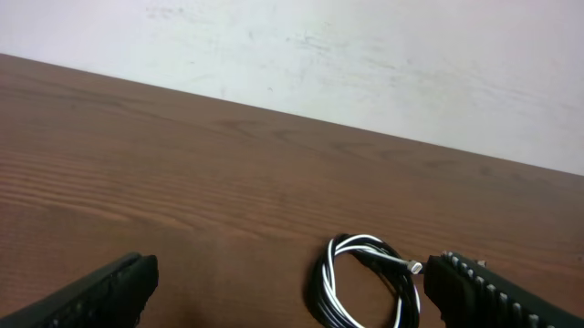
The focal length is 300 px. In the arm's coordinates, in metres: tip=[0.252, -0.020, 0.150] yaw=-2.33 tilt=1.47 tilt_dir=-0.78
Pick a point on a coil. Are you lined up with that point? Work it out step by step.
Coil: at (366, 282)
Spot straight below the gripper: below the picture
Gap right in the picture: about 0.117 m
Gap up in the picture: about 0.127 m
Picture right, in the arm's axes = (cos(yaw), sin(yaw)) = (cos(-2.33), sin(-2.33)) = (-0.688, -0.725)
Picture up, in the arm's axes = (-sin(yaw), cos(yaw)) = (0.725, -0.688)
Move = gap right * picture right + gap up * picture up = 0.117 * (-0.688, -0.725) + 0.127 * (0.725, -0.688) = (0.012, -0.172) m
New position = tip + move = (0.252, -0.020) + (0.012, -0.172) = (0.264, -0.192) m
Length of the move = sqrt(0.012^2 + (-0.172)^2) = 0.172 m
Lined up (within 0.02 m)? 0.172 >= 0.02, so no
